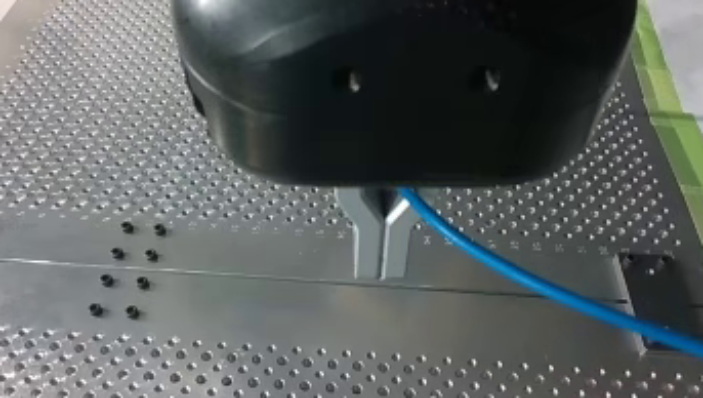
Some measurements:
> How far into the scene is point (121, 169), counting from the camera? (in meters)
The estimated depth of point (121, 169) from the camera is 0.624 meters.
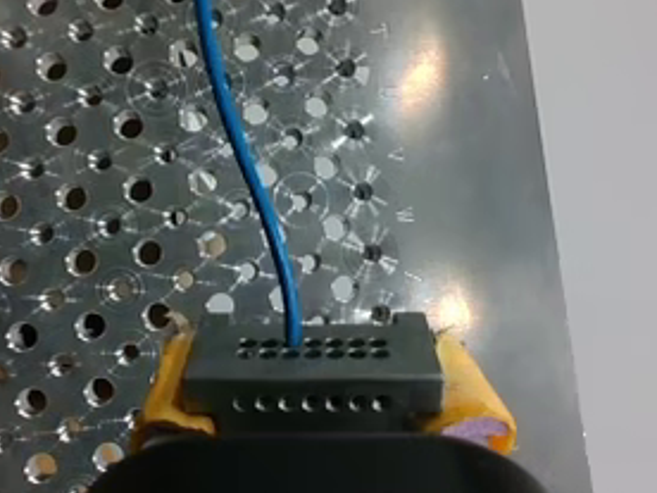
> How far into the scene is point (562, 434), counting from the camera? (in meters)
The estimated depth of point (562, 434) from the camera is 0.237 meters.
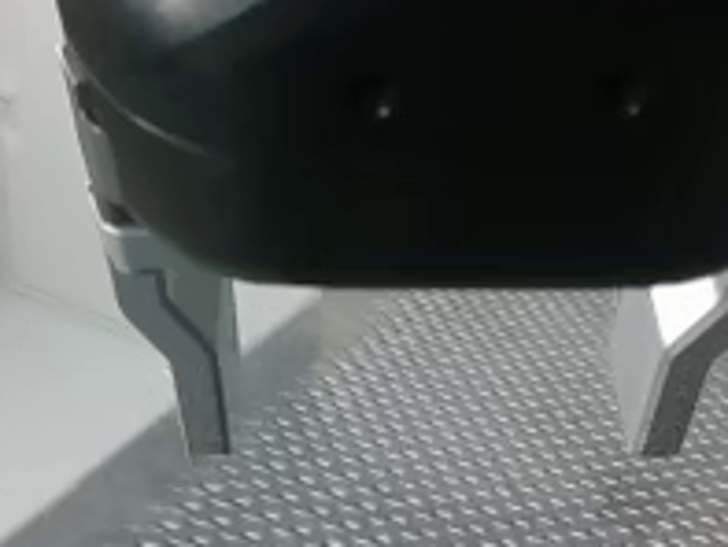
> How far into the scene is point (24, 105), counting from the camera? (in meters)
The estimated depth of point (24, 105) from the camera is 1.940 meters.
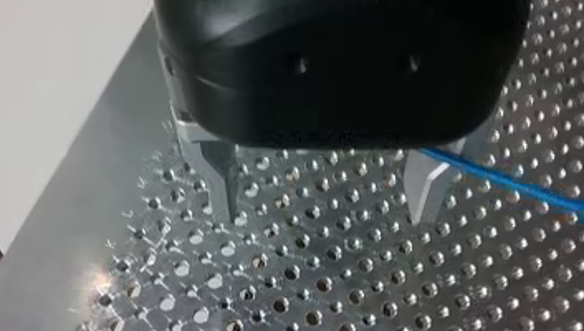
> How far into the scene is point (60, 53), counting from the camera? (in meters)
The estimated depth of point (60, 53) from the camera is 0.337 meters.
